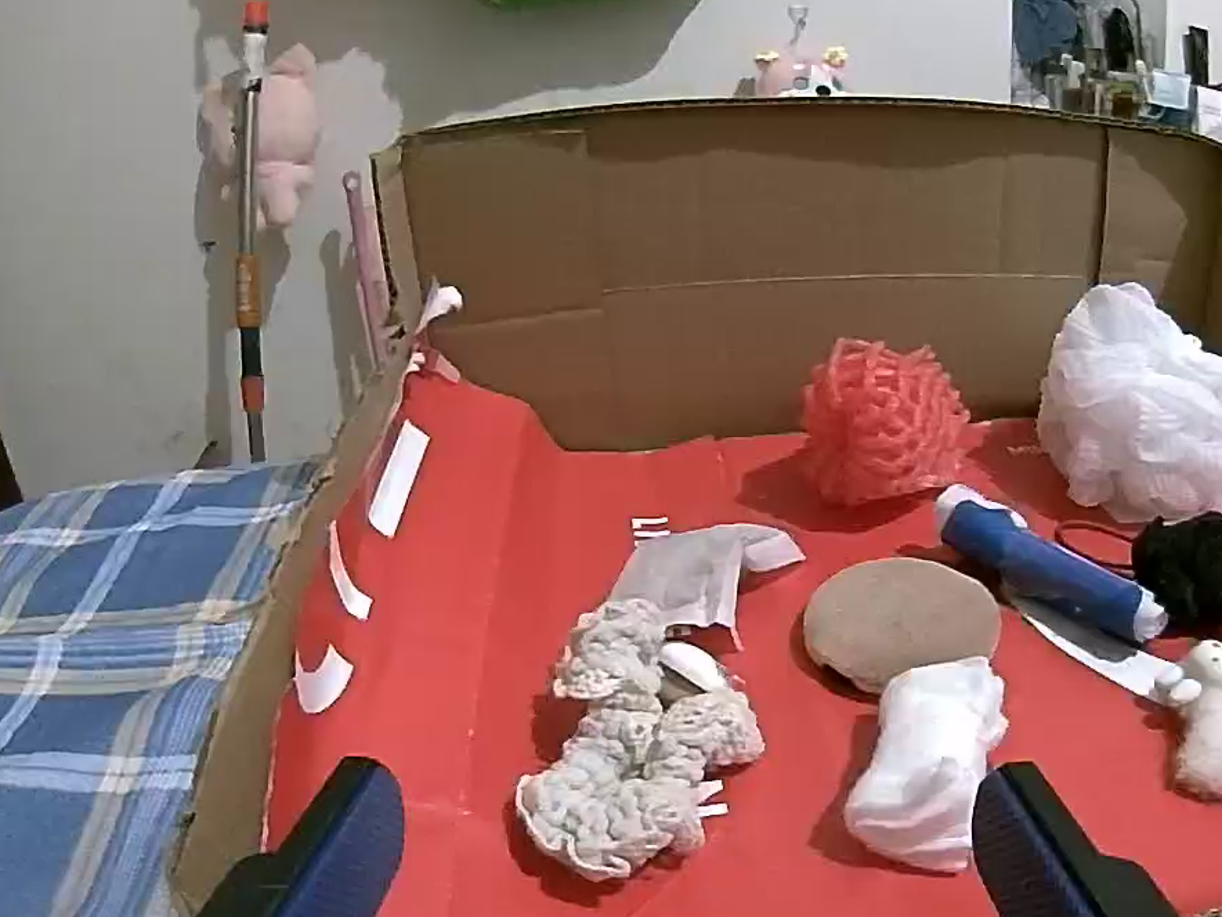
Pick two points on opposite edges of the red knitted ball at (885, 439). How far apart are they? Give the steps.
Physical size ~ 5.0 cm
Edges: (885, 346), (885, 497)
Size in the image = 497 - 346 = 151 px
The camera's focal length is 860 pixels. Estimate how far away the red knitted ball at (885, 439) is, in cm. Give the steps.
Depth = focal length * physical size / size in the image = 860 * 5.0 / 151 = 28.5 cm
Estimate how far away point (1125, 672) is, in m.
0.217
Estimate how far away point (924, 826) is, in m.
0.163
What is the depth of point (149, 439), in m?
1.230
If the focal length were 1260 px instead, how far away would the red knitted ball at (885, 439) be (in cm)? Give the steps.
Depth = focal length * physical size / size in the image = 1260 * 5.0 / 151 = 41.7 cm
